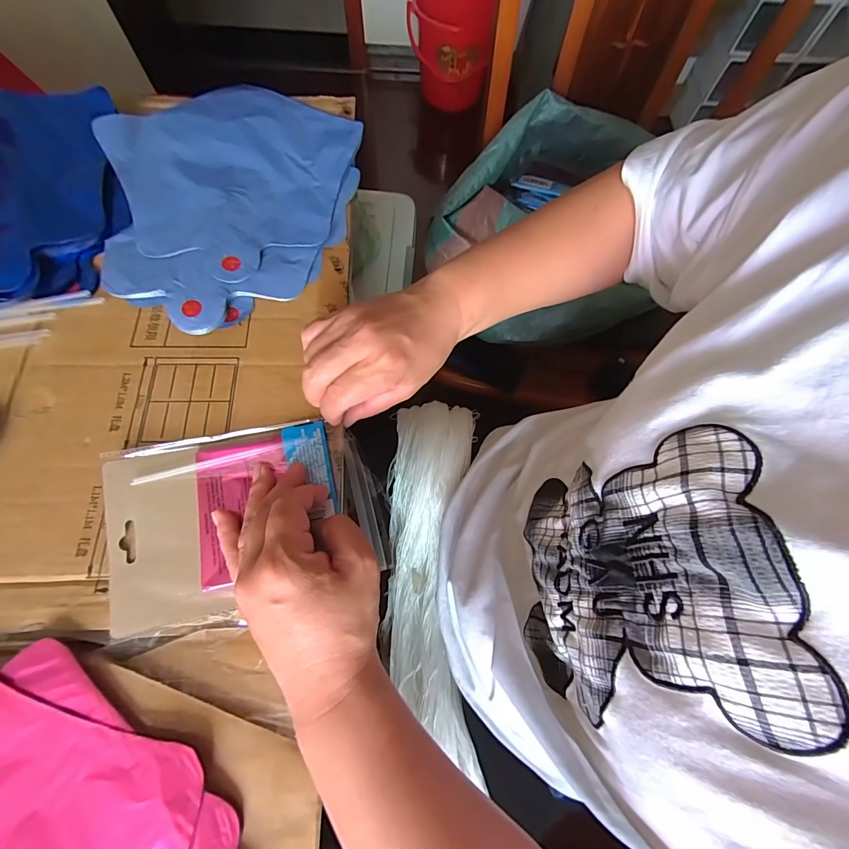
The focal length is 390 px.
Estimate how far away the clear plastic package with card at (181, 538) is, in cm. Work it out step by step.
Edges: (103, 508), (341, 508)
Physical size: about 16.3 cm
Size in pixels = 341 - 103 = 238 px
Distance from the camera = focal length * physical size / size in pixels = 390 * 16.3 / 238 = 26.7 cm
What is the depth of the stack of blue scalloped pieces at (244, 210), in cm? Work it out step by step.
Edges: (92, 131), (363, 131)
Physical size: about 24.8 cm
Size in pixels = 363 - 92 = 271 px
Distance from the camera = focal length * physical size / size in pixels = 390 * 24.8 / 271 = 35.7 cm
